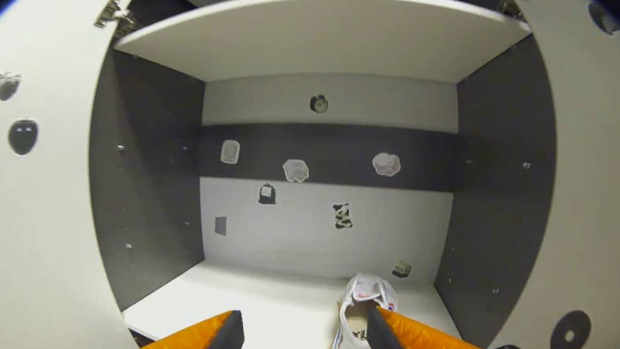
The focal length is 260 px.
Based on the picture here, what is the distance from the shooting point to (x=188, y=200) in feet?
1.529

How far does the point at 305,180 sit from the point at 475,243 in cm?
31.3

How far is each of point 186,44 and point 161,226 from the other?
0.335 m

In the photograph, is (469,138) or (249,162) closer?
(469,138)

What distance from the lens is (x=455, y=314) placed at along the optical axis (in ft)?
0.950

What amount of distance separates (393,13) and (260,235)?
0.477 metres

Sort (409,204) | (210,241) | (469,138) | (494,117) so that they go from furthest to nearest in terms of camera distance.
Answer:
1. (210,241)
2. (409,204)
3. (469,138)
4. (494,117)

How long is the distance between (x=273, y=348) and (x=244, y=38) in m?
0.460

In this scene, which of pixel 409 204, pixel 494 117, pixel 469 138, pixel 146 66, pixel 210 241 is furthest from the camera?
pixel 210 241

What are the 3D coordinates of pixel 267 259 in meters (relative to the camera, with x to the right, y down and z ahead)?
(-0.087, 0.196, 0.495)

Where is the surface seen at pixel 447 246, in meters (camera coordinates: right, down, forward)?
(0.255, 0.144, 0.409)

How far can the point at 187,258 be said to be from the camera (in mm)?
452

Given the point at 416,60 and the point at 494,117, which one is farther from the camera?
the point at 416,60

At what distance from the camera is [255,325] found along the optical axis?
299mm

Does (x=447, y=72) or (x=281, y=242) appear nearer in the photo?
(x=447, y=72)

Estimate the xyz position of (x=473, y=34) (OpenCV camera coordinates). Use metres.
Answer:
(0.192, -0.194, 0.216)

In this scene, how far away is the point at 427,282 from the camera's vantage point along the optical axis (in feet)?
1.427

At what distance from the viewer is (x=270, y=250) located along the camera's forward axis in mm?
492

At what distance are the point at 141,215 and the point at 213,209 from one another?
18.7cm

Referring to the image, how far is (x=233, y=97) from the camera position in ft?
1.609

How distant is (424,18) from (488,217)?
284 mm

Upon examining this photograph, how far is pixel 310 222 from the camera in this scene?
0.476 meters

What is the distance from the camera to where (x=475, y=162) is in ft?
1.103
